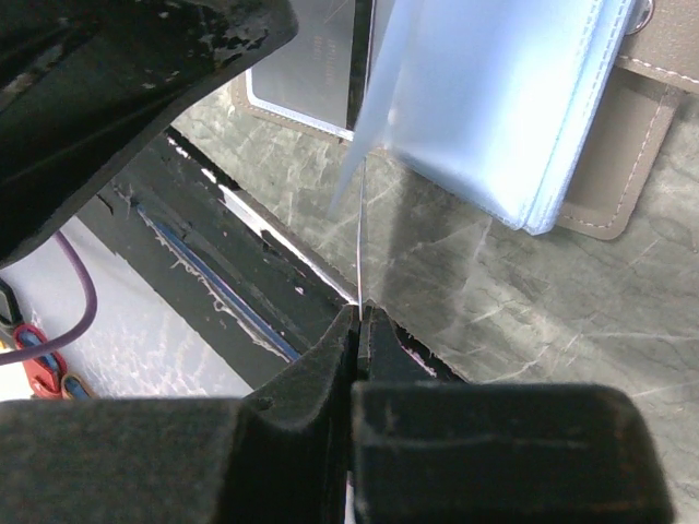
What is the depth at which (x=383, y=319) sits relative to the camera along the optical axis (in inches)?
5.23

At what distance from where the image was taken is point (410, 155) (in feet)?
0.496

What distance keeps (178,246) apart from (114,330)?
6.80 inches

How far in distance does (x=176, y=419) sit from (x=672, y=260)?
13.8 centimetres

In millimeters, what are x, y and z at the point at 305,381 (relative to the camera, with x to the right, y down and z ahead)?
(-8, 22, 88)

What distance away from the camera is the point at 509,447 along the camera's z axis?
0.031 metres

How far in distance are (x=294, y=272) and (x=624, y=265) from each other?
0.479 feet

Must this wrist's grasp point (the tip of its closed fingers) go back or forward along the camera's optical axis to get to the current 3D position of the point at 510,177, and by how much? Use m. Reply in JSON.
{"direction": "back", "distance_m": 0.029}

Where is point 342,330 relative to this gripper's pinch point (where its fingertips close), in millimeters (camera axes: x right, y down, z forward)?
(-7, -1, -28)

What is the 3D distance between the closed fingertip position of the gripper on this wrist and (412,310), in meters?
0.050

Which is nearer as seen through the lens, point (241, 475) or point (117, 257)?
point (241, 475)

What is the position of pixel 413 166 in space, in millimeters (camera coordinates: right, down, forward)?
(21, -31, 153)

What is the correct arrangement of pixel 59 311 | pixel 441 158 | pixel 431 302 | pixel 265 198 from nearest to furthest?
1. pixel 441 158
2. pixel 431 302
3. pixel 265 198
4. pixel 59 311

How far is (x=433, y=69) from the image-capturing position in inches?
5.33

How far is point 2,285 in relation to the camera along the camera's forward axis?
568 millimetres

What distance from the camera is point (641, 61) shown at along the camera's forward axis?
0.343ft

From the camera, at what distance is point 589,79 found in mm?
100

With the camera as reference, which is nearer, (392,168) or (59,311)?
(392,168)

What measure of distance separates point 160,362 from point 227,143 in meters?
0.220

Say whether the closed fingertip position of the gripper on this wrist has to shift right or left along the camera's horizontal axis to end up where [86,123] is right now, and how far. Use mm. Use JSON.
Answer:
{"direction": "left", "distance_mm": 55}

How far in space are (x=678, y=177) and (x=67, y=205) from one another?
0.143 m

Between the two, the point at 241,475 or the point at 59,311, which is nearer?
the point at 241,475

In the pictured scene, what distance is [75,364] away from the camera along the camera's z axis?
531 mm

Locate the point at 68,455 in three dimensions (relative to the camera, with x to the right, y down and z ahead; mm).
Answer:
(-19, 13, 33)

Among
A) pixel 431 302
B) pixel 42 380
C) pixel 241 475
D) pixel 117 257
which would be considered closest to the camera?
pixel 241 475

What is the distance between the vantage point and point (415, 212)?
0.573 feet

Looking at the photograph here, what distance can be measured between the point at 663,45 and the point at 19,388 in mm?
823
